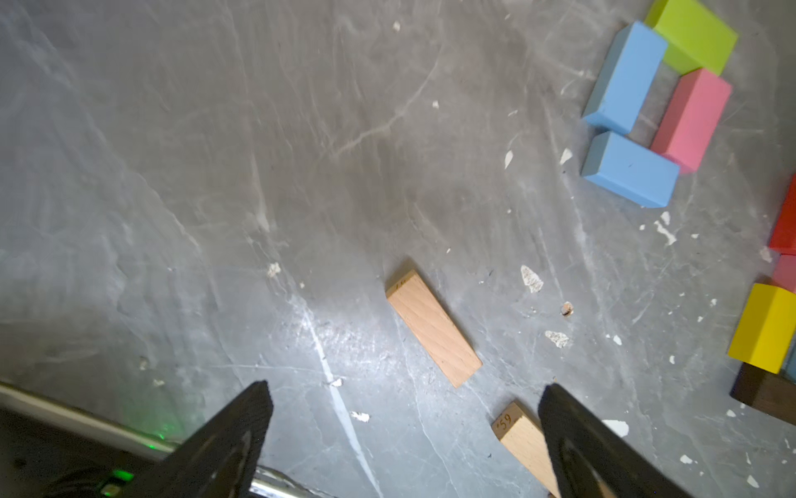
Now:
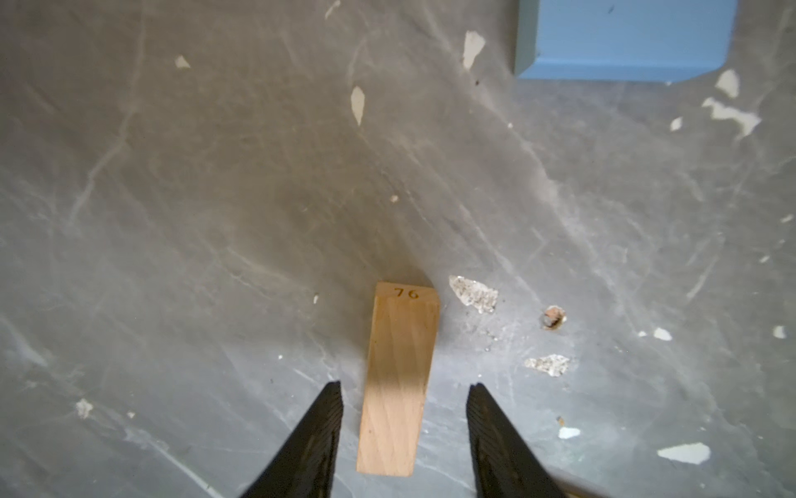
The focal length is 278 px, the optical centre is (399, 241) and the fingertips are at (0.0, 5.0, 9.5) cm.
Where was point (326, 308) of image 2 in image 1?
[451, 259]
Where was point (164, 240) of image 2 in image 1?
[381, 184]
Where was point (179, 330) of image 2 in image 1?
[363, 239]
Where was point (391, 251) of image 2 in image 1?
[498, 239]
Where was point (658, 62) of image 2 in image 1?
[643, 195]
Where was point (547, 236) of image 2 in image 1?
[574, 260]
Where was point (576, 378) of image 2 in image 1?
[569, 352]
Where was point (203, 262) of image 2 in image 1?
[397, 205]
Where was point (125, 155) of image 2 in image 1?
[386, 133]
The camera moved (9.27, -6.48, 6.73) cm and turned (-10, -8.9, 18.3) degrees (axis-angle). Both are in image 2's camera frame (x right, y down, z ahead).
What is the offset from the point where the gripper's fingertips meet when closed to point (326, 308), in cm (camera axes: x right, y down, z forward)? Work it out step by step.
In image 1: (451, 259)
Lens distortion: small
Corrected for the turn = (451, 259) rotated by (10, 8.9, -18.3) degrees = (493, 185)
Shift in x = 493 - 326 = 167 px
Pixels from centre = 493 - 399 = 94 px
Depth = (focal length * move right - pixels from centre * move ahead) / shift = (278 * 9.27 - 94 * 6.73) / 167 = (2577.06 - 632.62) / 167 = 1944.44 / 167 = 11.6 cm
Right of the camera ≈ -3.1 cm
Down from the camera ≈ 2.6 cm
Offset = (right, down, depth) - fingertips = (-3.1, 2.6, 11.6) - (0.0, 5.0, 9.5) = (-3.1, -2.4, 2.1) cm
Between the fingers? no
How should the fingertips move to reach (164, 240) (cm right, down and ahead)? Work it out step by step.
In image 1: (381, 184)
Lens distortion: small
Corrected for the turn = (381, 184) rotated by (10, 8.9, -18.3) degrees = (398, 134)
Shift in x = 398 - 164 = 234 px
Pixels from centre = 398 - 399 = -1 px
Depth = (focal length * move right - pixels from centre * move ahead) / shift = (278 * 9.27 - (-1) * 6.73) / 234 = (2577.06 - (-6.73)) / 234 = 2583.79 / 234 = 11.0 cm
Right of the camera = (x - centre x) * depth / focal length = (164 - 399) * 11.0 / 278 = -9.3 cm
Down from the camera = (y - centre y) * depth / focal length = (240 - 241) * 11.0 / 278 = 0.0 cm
Offset = (right, down, depth) - fingertips = (-9.3, 0.0, 11.0) - (0.0, 5.0, 9.5) = (-9.3, -5.0, 1.5) cm
Between the fingers? no
